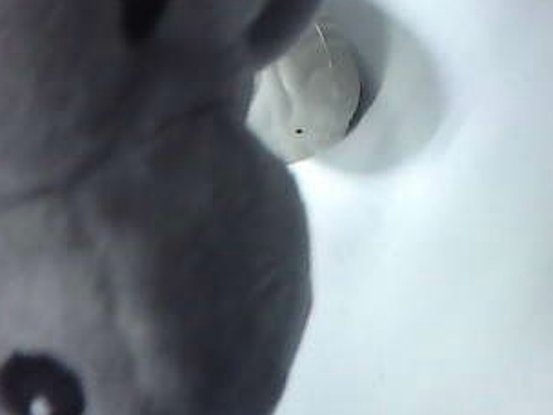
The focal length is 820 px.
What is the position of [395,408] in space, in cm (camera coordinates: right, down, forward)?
(3.8, 6.4, 26.8)

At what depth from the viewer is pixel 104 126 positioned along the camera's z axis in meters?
0.079

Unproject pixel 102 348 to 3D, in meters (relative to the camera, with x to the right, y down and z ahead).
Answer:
(-0.016, 0.013, 0.081)

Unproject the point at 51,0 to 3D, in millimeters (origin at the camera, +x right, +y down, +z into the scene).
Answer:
(-18, -17, 68)

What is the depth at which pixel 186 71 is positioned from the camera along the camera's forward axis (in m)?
0.085

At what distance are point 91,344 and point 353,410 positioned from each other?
0.210m

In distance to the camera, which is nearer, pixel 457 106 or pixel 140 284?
pixel 140 284

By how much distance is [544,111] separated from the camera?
0.237m

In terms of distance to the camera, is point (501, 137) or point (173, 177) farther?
point (501, 137)

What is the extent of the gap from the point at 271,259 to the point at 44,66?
1.31 inches

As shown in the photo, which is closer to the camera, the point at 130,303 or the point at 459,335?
the point at 130,303

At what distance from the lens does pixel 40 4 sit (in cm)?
6.7

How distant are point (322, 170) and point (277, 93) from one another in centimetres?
5.1

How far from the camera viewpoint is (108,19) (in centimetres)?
7.4

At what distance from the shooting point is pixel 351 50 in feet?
0.929

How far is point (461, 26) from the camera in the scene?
0.256 m

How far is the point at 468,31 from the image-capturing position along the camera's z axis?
254 mm

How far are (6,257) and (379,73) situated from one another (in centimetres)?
21.2

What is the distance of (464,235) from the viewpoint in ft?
0.831

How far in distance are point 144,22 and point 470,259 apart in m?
0.190

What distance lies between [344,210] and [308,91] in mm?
52
